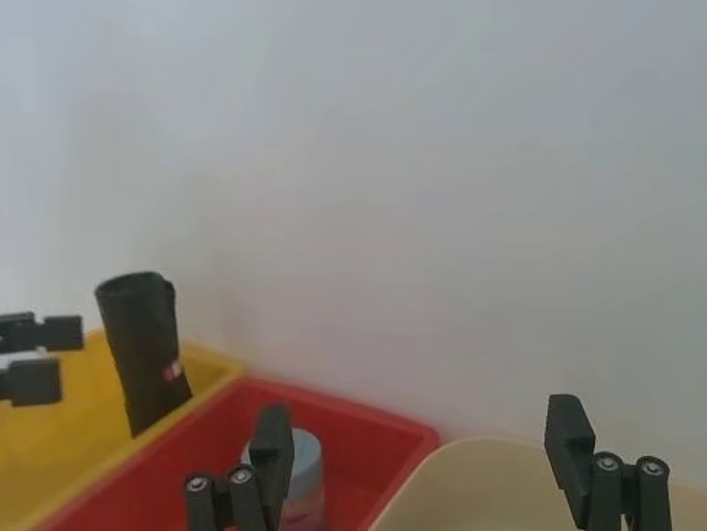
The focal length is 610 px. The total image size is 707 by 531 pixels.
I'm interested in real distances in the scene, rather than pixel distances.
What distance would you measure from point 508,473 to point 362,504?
0.113m

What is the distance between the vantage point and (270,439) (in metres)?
0.160

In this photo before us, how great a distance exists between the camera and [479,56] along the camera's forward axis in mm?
329

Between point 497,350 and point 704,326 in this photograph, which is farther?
point 497,350

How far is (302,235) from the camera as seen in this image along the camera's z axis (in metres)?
0.445

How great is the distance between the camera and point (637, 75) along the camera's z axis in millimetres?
287

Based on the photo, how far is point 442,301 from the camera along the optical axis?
0.400 meters

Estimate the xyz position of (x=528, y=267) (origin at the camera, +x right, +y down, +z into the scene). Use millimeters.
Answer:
(105, 1, 356)

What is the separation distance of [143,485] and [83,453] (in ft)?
0.458

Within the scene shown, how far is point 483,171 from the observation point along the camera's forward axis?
0.351 metres

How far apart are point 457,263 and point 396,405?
12.9 centimetres

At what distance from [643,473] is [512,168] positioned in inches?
8.95

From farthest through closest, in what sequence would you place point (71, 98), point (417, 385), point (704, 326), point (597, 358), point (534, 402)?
point (71, 98), point (417, 385), point (534, 402), point (597, 358), point (704, 326)

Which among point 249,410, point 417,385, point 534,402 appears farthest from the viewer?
point 249,410

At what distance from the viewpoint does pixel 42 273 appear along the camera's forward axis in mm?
642

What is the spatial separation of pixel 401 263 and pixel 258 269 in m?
0.128

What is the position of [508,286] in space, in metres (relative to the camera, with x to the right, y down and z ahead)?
(0.096, 0.013, 0.367)

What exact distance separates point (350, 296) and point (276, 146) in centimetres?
11.8

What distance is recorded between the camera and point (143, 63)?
0.470m

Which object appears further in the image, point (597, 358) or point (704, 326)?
point (597, 358)

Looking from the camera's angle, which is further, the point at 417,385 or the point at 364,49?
the point at 417,385

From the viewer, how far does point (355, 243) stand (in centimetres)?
42.3

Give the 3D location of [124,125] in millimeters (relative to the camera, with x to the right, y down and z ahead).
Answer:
(-182, -112, 503)
